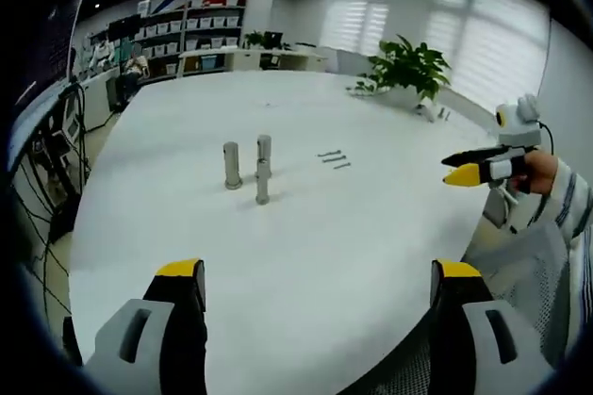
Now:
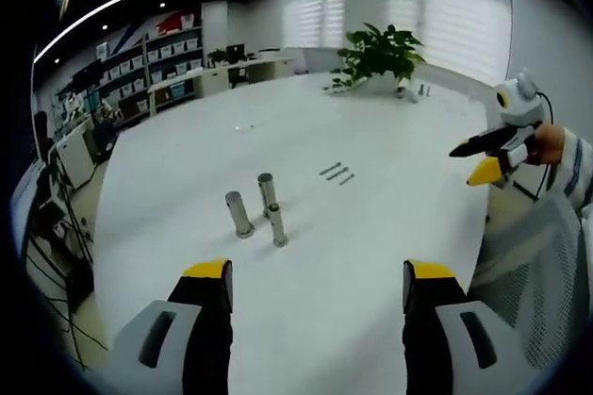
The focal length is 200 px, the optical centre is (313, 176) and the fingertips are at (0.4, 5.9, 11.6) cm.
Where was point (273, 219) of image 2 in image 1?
[259, 172]
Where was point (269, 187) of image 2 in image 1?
[266, 147]
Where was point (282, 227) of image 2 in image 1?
[266, 186]
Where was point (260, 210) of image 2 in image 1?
[253, 170]
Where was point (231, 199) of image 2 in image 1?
[228, 148]
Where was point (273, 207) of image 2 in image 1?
[263, 161]
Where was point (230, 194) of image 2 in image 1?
[228, 144]
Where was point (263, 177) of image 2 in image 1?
[263, 138]
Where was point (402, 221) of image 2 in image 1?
[387, 214]
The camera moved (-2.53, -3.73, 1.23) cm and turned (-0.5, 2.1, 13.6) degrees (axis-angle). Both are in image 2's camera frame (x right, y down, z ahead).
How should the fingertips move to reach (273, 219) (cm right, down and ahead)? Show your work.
Same point in image 1: (259, 172)
Lens distortion: small
With the camera's turn undone = (259, 172) rotated by (0.5, -2.1, -13.6) degrees = (251, 184)
Shift in y = 184 − 219 = -35 px
Pixels from centre = 184 − 176 = 8 px
Depth = (focal length × move down − pixels from centre × move ahead) / shift = (200 × (-3.73) − 8 × 1.23) / (-35) = (-746 − 9.84) / (-35) = -755.84 / (-35) = 21.6 cm
Right of the camera ≈ -4.5 cm
Down from the camera ≈ 4.7 cm
From the fingertips = (right, down, depth) − fingertips = (-4.5, 4.7, 21.6) − (0.4, 5.9, 11.6) = (-4.9, -1.2, 10.0) cm
If I closed now, would that point be between the fingertips? no
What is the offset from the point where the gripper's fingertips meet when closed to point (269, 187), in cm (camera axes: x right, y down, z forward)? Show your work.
Same point in image 1: (266, 147)
Lens distortion: small
With the camera's turn undone = (266, 147) rotated by (0.5, -2.1, -13.6) degrees = (252, 158)
Shift in y = 158 − 187 = -29 px
Pixels from centre = 158 − 176 = -18 px
Depth = (focal length × move down − pixels from centre × move ahead) / shift = (200 × (-3.73) − (-18) × 1.23) / (-29) = (-746 − (-22.14)) / (-29) = -723.86 / (-29) = 25.0 cm
Right of the camera ≈ -5.7 cm
Down from the camera ≈ 1.3 cm
From the fingertips = (right, down, depth) − fingertips = (-5.7, 1.3, 25.0) − (0.4, 5.9, 11.6) = (-6.1, -4.6, 13.4) cm
If I closed now, would that point be between the fingertips? no
